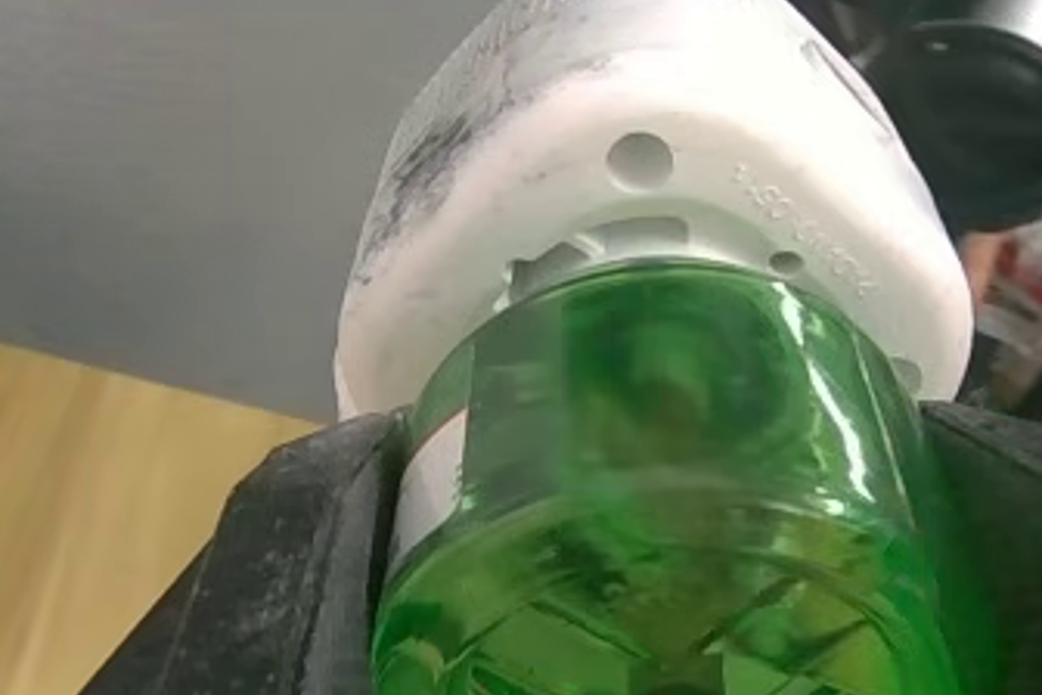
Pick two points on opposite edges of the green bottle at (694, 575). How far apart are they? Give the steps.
True span ≈ 3.6 cm
Endpoints: (392, 575), (966, 575)
Apparent span = 966 - 392 = 574 px
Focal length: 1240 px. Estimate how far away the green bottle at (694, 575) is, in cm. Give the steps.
Distance from the camera = focal length · true span / apparent span = 1240 · 3.6 / 574 = 7.8 cm
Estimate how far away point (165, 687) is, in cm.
6.4
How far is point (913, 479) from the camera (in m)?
0.082
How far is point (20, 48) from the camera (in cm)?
69.3
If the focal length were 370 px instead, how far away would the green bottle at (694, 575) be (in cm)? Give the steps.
Distance from the camera = focal length · true span / apparent span = 370 · 3.6 / 574 = 2.3 cm
